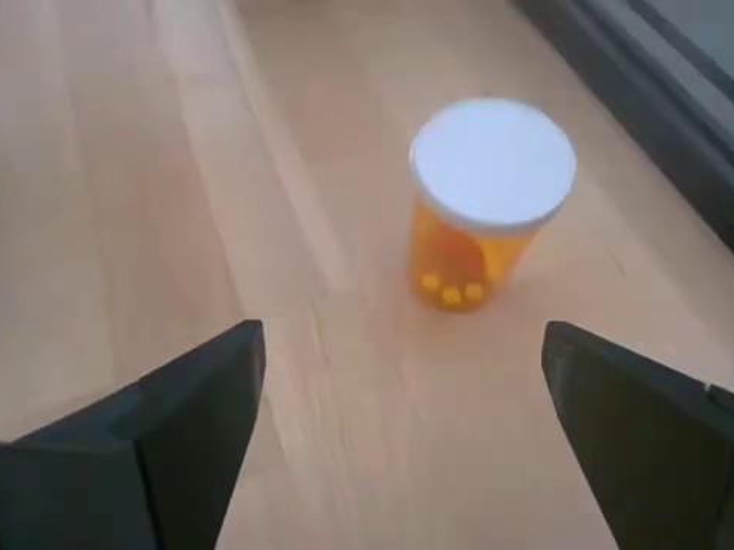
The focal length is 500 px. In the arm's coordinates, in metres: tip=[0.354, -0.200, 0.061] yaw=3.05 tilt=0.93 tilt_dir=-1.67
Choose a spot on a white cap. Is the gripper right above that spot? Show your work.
White cap: pixel (491, 153)
Where the gripper would land: (384, 439)
Offset right in the picture ≈ 0.028 m
Offset up in the picture ≈ 0.062 m
Picture right, in the arm's axes = (cos(yaw), sin(yaw)) = (cos(3.05), sin(3.05)) = (-0.996, 0.091)
Picture up, in the arm's axes = (-sin(yaw), cos(yaw)) = (-0.091, -0.996)
Move = offset right × picture right + offset up × picture up = 0.028 × (-0.996, 0.091) + 0.062 × (-0.091, -0.996) = (-0.034, -0.059) m
Goal = tip + move = (0.354, -0.200) + (-0.034, -0.059) = (0.320, -0.259) m
Distance to move = √((-0.034)² + (-0.059)²) = 0.068 m
Lined up (within 0.02 m)? 0.068 ≥ 0.02, so no
